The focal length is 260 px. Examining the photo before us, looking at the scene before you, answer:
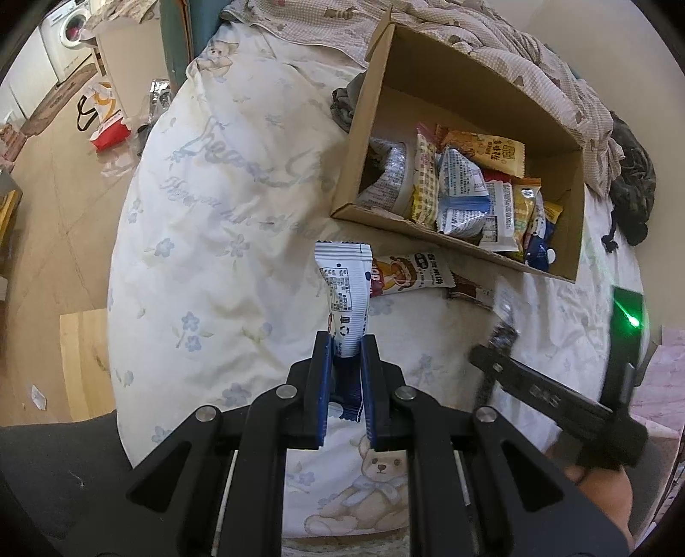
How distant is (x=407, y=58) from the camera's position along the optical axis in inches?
7.53

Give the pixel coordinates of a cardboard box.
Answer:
[433,239]

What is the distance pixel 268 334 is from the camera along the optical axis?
0.661ft

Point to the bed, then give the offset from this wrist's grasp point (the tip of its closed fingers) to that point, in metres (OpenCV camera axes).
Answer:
(213,214), offset (-0.121, -0.091, 0.089)

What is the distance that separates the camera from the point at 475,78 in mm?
187

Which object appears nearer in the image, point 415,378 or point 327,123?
point 415,378

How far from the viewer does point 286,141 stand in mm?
267

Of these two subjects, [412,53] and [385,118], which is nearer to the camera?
[412,53]

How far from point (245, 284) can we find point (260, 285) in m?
0.012

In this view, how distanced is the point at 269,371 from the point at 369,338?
12.2cm

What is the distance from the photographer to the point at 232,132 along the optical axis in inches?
9.90

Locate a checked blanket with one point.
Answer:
[492, 38]

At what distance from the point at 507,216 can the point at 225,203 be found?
0.277 meters

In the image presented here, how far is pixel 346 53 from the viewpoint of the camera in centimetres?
35.0

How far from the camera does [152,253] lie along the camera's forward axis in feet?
0.636

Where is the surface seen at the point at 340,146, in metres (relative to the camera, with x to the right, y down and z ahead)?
(-0.005, -0.147, 0.277)

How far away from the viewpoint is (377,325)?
0.229 metres

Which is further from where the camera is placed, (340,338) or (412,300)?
(412,300)

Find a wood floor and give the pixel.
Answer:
(46, 223)

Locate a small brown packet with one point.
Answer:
(466, 291)

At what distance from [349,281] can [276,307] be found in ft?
0.398

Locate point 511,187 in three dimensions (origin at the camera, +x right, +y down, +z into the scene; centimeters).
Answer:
(18.6, -9.6, 23.8)
